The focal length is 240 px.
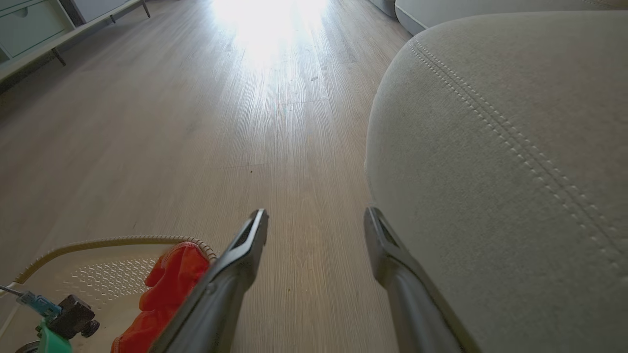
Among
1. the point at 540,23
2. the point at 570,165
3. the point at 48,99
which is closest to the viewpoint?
the point at 570,165

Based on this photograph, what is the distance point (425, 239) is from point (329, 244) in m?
0.25

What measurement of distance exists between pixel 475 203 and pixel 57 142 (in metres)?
1.17

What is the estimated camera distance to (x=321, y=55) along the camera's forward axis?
1095 mm

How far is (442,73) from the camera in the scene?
0.736 ft

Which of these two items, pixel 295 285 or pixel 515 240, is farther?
pixel 295 285

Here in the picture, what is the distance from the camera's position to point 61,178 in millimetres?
665

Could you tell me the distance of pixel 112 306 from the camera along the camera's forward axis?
0.36 m

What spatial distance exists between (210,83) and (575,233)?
3.668 ft

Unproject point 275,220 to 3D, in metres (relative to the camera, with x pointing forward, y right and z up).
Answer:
(0.514, -0.078, -0.094)

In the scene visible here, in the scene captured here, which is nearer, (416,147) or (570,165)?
(570,165)

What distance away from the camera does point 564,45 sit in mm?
177

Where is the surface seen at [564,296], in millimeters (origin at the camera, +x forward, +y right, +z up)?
(116, 127, -60)

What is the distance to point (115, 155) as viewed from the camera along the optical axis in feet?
2.35

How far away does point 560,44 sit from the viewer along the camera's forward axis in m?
0.18

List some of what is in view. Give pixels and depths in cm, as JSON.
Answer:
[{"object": "seat", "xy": [490, 122], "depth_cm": 17.1}, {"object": "wood floor", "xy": [196, 122], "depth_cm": 79.8}]

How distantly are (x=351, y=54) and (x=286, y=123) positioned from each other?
557 millimetres

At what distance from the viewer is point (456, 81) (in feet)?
0.68
